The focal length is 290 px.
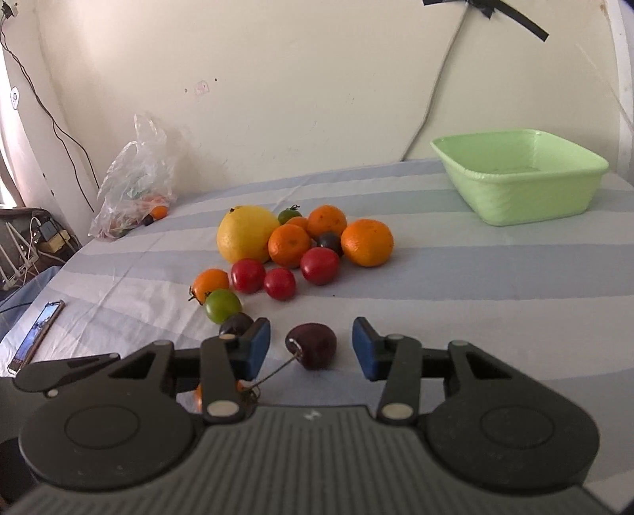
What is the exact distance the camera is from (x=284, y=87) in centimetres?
43.3

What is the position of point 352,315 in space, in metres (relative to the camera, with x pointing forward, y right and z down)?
(0.199, 0.029, 0.042)

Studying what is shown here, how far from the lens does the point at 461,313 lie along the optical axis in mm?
169

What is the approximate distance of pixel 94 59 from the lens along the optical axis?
0.46 meters

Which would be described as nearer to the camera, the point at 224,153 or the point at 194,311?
the point at 194,311

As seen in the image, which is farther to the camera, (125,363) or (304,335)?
(304,335)

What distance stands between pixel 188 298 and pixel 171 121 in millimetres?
453

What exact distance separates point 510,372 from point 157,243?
19.08 inches

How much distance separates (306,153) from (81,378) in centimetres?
47.0

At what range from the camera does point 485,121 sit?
1.181ft

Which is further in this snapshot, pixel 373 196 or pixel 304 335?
pixel 373 196

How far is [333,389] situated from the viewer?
15.6 centimetres

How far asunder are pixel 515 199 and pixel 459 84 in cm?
25.6

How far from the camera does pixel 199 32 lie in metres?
0.39

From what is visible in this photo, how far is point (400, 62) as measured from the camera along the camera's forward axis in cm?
35.3

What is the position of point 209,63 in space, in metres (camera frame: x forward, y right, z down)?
(0.433, -0.186, -0.349)

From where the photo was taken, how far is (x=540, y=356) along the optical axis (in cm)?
12.2

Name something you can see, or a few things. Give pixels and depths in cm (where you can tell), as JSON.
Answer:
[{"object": "basin", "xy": [519, 174], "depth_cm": 17.9}, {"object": "phone", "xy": [36, 337]}, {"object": "plastic bag", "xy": [135, 190], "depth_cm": 54.1}, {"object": "wall", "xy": [277, 79], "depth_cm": 42.6}, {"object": "cherry", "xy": [313, 345], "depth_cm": 16.2}]
